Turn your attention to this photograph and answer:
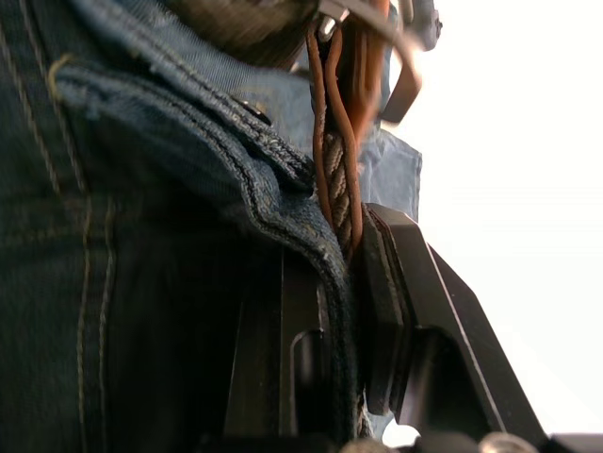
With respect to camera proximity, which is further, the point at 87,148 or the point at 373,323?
the point at 87,148

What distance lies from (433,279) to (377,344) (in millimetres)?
15

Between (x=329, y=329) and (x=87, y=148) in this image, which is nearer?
(x=329, y=329)

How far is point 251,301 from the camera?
0.205 feet

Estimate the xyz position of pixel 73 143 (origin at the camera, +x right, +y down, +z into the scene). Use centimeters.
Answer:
(-5.1, -1.7, 8.2)

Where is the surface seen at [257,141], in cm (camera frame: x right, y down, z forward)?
(-0.9, -1.5, 7.1)

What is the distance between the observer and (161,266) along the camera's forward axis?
0.299ft

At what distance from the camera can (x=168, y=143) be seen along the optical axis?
7.4 cm

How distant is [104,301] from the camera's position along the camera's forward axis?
0.083 meters

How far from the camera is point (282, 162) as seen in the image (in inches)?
2.87

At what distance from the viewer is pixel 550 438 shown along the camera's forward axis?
0.052m

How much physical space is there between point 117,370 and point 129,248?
0.089ft

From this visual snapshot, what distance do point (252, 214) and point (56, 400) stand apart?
2.26 inches

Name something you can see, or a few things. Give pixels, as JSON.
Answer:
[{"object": "buckle", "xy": [403, 56]}]

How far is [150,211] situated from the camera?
0.091 metres

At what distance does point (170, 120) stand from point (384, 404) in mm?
64

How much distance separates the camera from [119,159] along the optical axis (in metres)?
0.084
